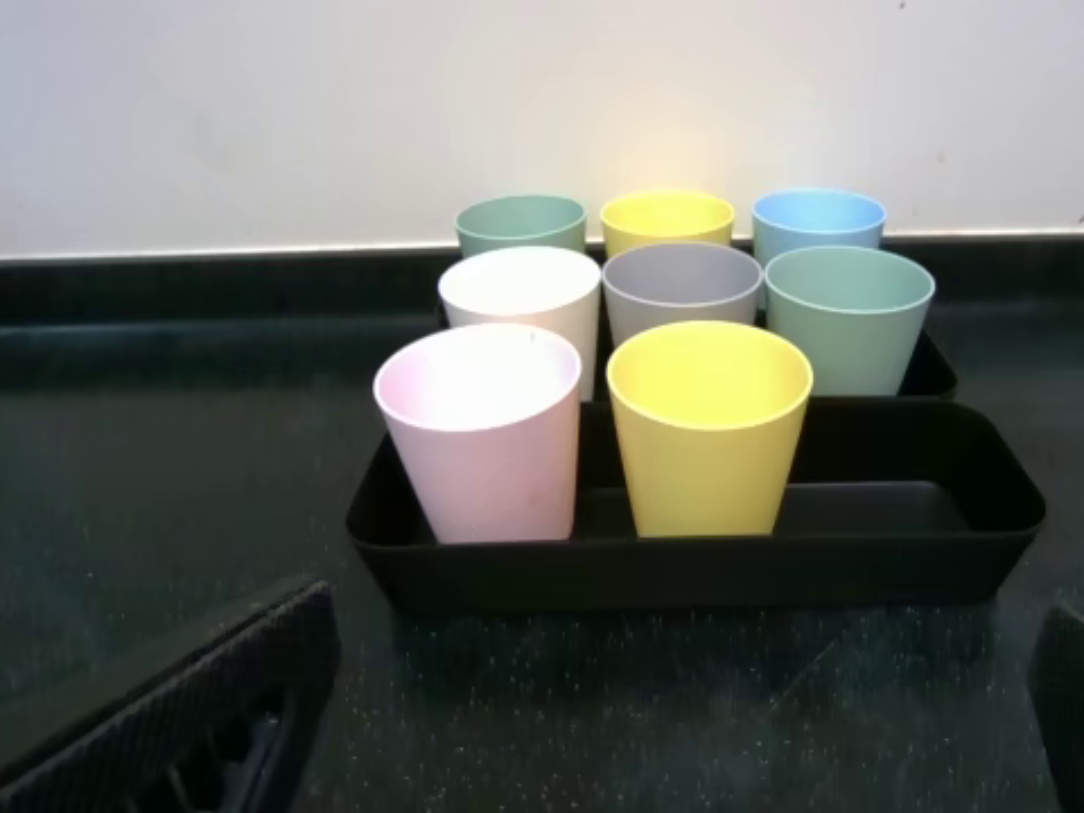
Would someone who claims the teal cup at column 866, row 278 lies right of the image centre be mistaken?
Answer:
No
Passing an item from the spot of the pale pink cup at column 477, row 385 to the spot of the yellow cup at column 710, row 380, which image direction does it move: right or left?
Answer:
Right
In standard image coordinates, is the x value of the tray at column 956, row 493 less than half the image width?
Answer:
No
